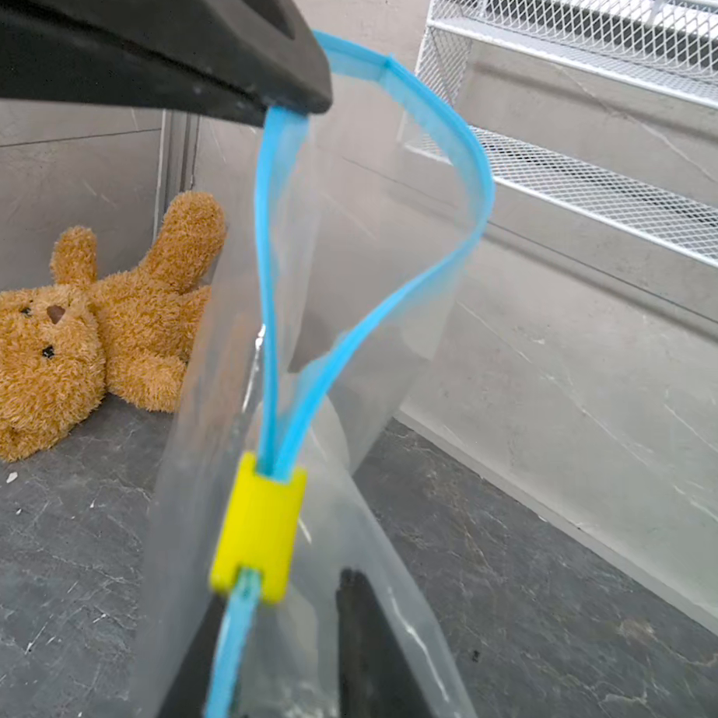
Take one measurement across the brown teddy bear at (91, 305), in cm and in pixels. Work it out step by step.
True span ≈ 17.2 cm
Opposite edges: (68, 230), (120, 397)
Span in the image = √((120 - 68)² + (397 - 230)²) = 175 px
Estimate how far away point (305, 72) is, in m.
0.096
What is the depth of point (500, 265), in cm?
51.1
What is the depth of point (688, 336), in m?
0.433
